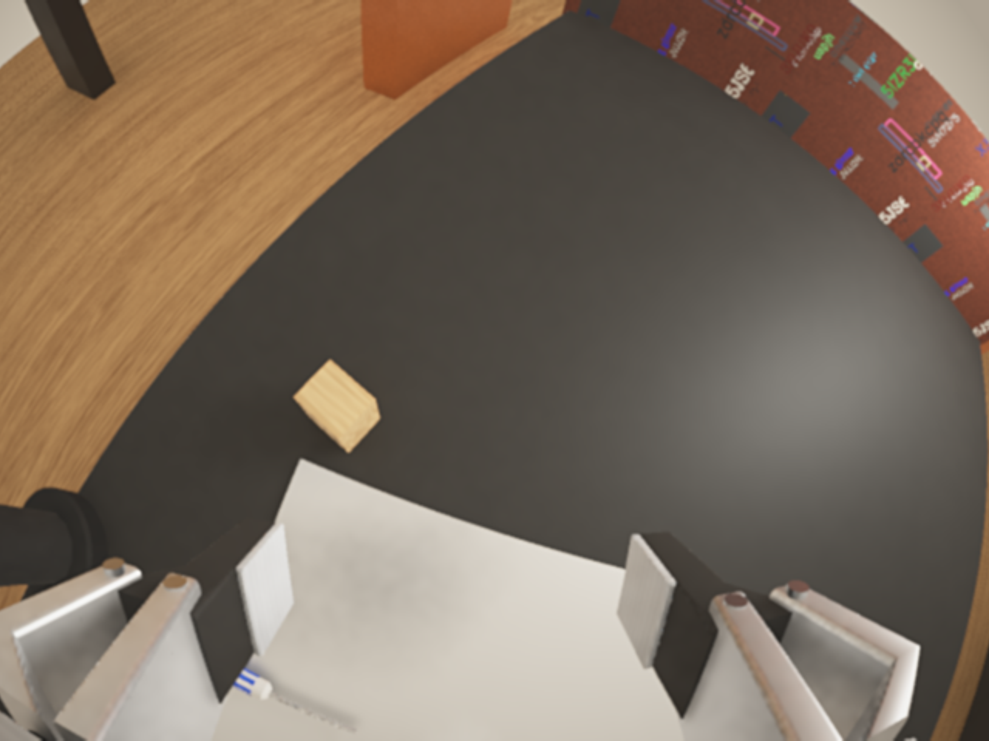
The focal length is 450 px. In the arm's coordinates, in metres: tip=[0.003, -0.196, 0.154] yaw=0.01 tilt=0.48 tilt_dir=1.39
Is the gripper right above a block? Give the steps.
Block: at (339, 405)
Spot straight below the gripper: (426, 549)
Offset right in the picture ≈ -0.056 m
Offset up in the picture ≈ 0.081 m
Picture right, in the arm's axes = (cos(yaw), sin(yaw)) = (cos(0.01), sin(0.01)) = (1.000, 0.010)
Picture up, in the arm's axes = (-sin(yaw), cos(yaw)) = (-0.010, 1.000)
Move = offset right × picture right + offset up × picture up = -0.056 × (1.000, 0.010) + 0.081 × (-0.010, 1.000) = (-0.057, 0.080) m
Goal = tip + move = (0.003, -0.196) + (-0.057, 0.080) = (-0.054, -0.116) m
Distance to move = √((-0.057)² + 0.080²) = 0.098 m
Lined up (within 0.02 m)? 0.098 ≥ 0.02, so no
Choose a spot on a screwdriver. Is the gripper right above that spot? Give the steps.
Screwdriver: at (265, 692)
Spot straight below the gripper: (426, 549)
Offset right in the picture ≈ -0.098 m
Offset up in the picture ≈ -0.104 m
Picture right, in the arm's axes = (cos(yaw), sin(yaw)) = (cos(0.01), sin(0.01)) = (1.000, 0.010)
Picture up, in the arm's axes = (-sin(yaw), cos(yaw)) = (-0.010, 1.000)
Move = offset right × picture right + offset up × picture up = -0.098 × (1.000, 0.010) + (-0.104) × (-0.010, 1.000) = (-0.097, -0.105) m
Goal = tip + move = (0.003, -0.196) + (-0.097, -0.105) = (-0.094, -0.301) m
Distance to move = √((-0.097)² + (-0.105)²) = 0.143 m
Lined up (within 0.02 m)? 0.143 ≥ 0.02, so no
